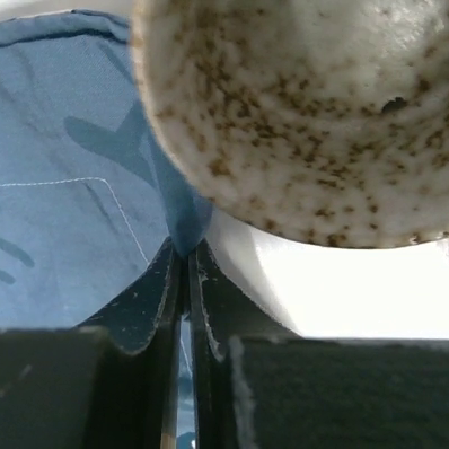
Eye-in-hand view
What's the horizontal offset of the speckled cream cup near (x=357, y=65) from the tool tip in this view (centimetres)? A rough figure will do. Digits only. Positive means right. 4
